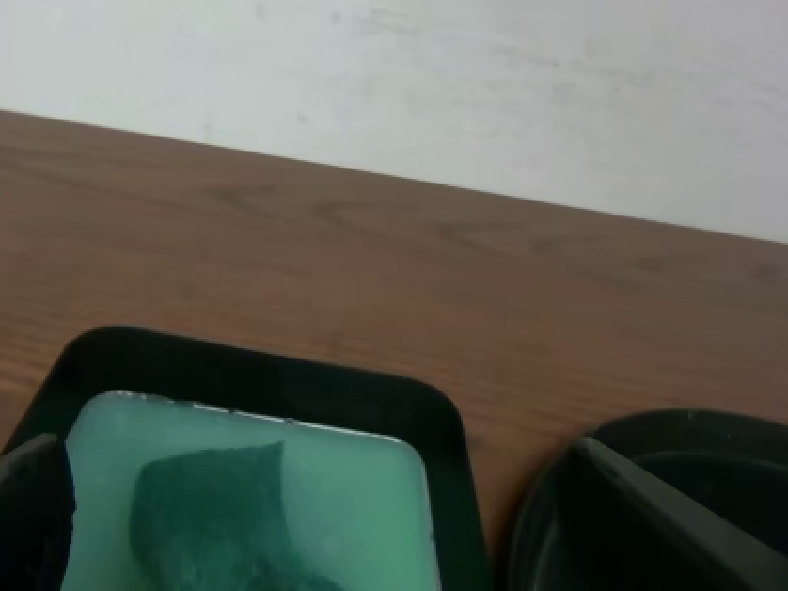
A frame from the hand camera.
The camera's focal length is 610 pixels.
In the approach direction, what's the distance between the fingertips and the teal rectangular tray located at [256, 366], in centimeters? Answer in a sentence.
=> Looking down the gripper's axis, the fingertips are behind the teal rectangular tray located at [256, 366] by 17.7 cm.
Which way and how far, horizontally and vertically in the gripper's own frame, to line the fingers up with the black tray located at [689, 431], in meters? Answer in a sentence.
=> The alignment correction needed for the black tray located at [689, 431] in the gripper's own frame is 0.217 m right and 0.177 m down.
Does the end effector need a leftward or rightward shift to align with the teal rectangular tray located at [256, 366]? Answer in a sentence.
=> The teal rectangular tray located at [256, 366] is positioned to the gripper's left.
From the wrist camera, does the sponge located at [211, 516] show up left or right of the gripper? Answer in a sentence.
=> The lateral correction needed for the sponge located at [211, 516] is to the left.
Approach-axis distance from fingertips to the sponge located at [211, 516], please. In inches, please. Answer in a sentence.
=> The along-axis distance from the fingertips to the sponge located at [211, 516] works out to 3.6 in.
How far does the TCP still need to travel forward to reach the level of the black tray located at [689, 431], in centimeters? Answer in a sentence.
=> Ignoring sideways offset, the black tray located at [689, 431] is ahead of the fingertips along the approach axis by 20.2 cm.
